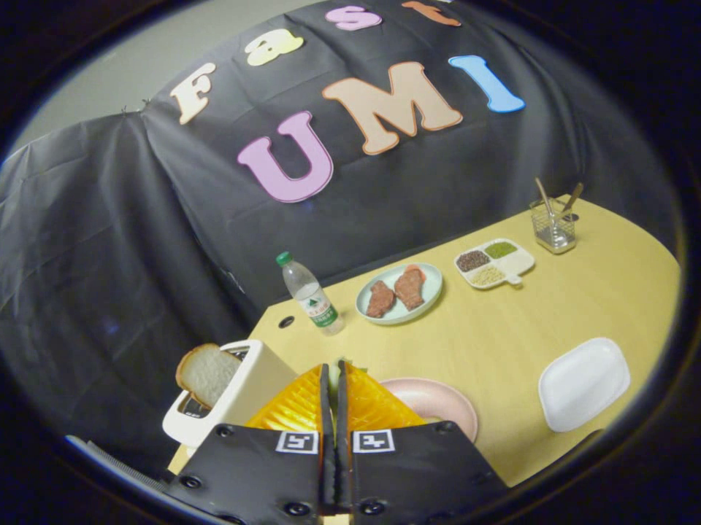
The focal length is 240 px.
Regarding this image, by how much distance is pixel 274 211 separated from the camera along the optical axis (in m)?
0.811

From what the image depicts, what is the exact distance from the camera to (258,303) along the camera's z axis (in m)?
0.965

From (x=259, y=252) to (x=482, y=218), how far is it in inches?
32.60

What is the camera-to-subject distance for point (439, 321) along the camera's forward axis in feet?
1.361

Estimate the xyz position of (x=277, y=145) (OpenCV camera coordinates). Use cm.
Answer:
(-23.8, -45.8, 69.4)

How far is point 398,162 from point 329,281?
55.1 centimetres

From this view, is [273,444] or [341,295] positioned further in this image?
[341,295]

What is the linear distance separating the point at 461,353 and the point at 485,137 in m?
0.738

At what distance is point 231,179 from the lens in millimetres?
759

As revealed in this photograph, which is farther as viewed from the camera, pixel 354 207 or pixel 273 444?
pixel 354 207

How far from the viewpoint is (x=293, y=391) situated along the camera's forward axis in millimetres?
102

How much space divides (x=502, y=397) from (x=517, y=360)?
2.73 inches

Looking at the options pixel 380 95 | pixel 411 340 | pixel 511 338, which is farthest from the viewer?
pixel 380 95

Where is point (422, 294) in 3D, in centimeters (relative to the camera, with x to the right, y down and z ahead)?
(16.0, 7.9, 51.1)

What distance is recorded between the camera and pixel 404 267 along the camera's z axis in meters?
0.629

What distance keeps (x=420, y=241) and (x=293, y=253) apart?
0.462m

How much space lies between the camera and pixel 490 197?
26.72 inches

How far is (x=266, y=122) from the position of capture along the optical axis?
0.652m

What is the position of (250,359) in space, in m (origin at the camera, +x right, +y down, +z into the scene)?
(-0.127, 0.144, 0.265)

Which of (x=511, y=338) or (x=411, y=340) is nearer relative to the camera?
(x=511, y=338)

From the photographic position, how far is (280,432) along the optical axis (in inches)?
2.38

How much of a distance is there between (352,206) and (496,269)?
50.5cm

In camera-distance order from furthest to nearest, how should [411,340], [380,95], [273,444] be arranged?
1. [380,95]
2. [411,340]
3. [273,444]
